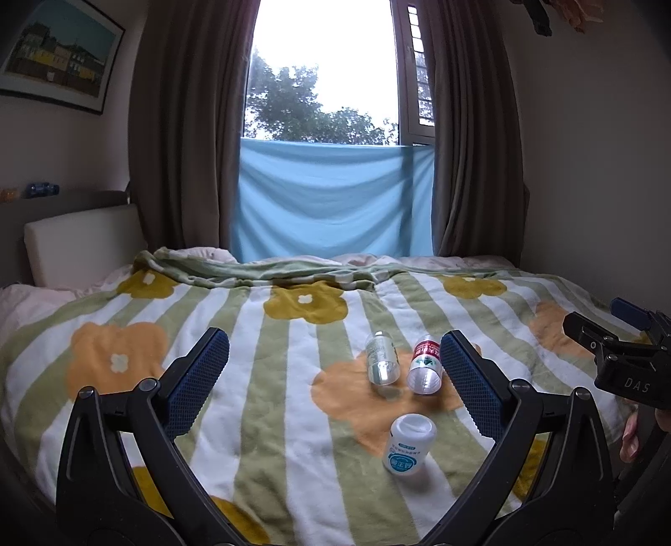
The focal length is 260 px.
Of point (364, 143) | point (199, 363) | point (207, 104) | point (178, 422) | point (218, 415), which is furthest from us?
point (364, 143)

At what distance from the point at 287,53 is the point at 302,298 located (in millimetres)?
1507

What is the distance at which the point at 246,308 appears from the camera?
69.3 cm

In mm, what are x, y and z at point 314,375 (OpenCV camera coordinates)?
(-42, 225, 480)

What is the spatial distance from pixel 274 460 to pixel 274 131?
149.1 cm

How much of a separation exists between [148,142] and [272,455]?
1.54 meters

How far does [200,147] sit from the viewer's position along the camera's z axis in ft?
3.51

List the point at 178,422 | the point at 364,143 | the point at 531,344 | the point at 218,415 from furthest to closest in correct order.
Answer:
1. the point at 364,143
2. the point at 531,344
3. the point at 218,415
4. the point at 178,422

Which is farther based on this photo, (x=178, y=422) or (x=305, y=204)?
(x=305, y=204)

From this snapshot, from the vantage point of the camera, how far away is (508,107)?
109.5 cm

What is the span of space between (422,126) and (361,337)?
52.13 inches

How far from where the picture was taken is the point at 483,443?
0.927 feet

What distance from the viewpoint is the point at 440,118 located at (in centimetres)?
119.7

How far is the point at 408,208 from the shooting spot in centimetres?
146.3

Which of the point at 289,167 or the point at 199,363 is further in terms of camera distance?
the point at 289,167

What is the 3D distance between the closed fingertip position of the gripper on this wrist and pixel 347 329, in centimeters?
53.5

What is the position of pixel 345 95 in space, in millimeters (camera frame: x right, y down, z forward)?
(58, -1002, 1334)

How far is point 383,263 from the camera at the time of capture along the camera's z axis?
1.04 m

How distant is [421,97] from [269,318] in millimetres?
1494

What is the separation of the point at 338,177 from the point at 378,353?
103.8cm

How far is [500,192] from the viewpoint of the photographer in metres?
1.33

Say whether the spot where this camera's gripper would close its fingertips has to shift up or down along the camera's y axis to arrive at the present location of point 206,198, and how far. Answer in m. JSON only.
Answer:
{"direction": "up", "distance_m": 0.337}

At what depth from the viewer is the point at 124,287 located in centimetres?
61.8

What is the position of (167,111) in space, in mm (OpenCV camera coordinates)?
(-968, -862, 1067)

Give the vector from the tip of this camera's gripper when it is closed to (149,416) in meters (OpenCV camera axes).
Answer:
(-0.054, 0.010, -0.080)

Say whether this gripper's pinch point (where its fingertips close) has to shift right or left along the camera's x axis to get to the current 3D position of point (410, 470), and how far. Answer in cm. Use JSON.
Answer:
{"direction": "right", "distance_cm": 9.9}

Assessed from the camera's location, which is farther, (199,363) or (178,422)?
(199,363)
